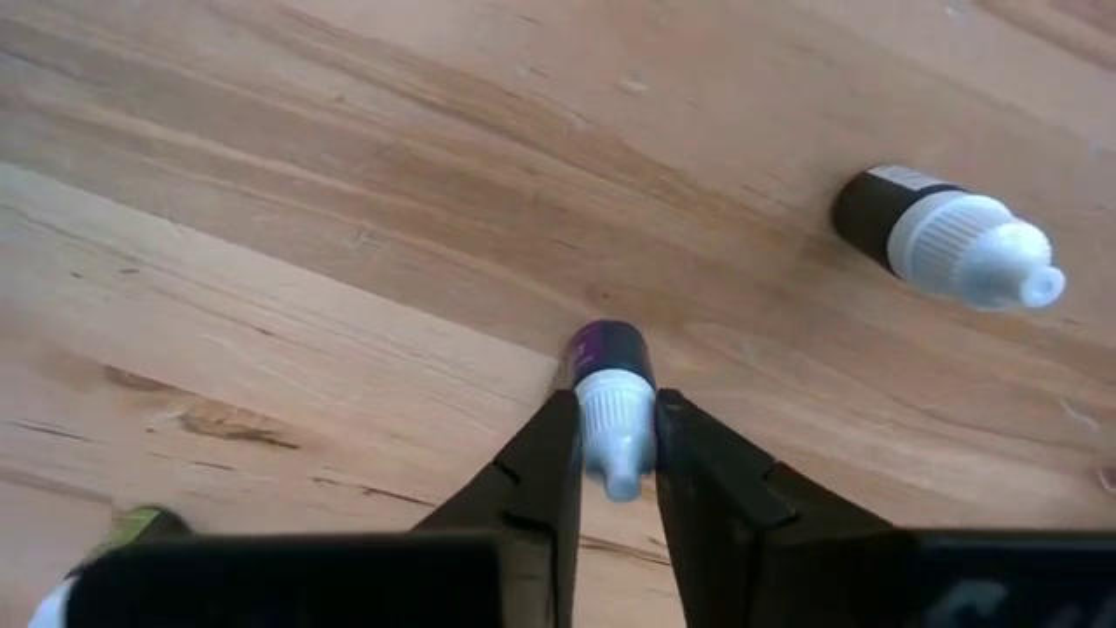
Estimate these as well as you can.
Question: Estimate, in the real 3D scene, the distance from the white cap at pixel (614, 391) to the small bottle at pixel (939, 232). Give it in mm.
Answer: 60 mm

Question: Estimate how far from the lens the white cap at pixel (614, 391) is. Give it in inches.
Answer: 4.1 in

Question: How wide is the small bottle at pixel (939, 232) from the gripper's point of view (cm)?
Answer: 1.7 cm

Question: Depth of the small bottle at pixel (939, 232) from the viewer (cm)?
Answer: 9.0 cm

